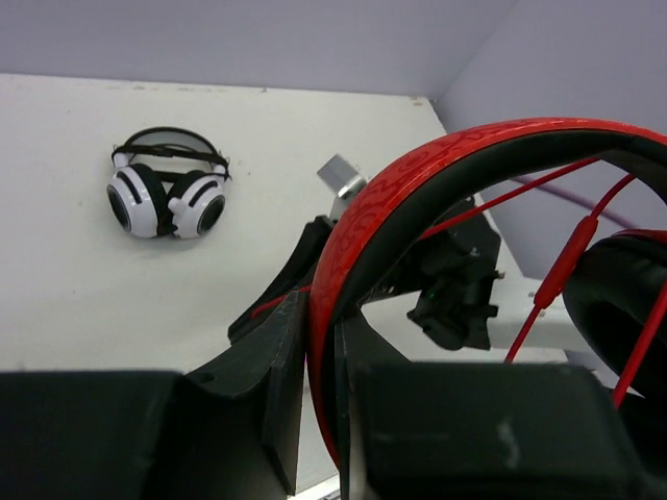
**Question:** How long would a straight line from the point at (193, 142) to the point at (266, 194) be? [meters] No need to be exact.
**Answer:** approximately 0.14m

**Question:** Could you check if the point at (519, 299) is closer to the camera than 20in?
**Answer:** yes

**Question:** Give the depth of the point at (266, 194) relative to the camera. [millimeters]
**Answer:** approximately 700mm

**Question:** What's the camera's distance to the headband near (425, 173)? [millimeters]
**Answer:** approximately 110mm

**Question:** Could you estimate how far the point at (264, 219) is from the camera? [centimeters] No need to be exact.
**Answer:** approximately 67cm

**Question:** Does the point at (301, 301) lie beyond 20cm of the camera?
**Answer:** no

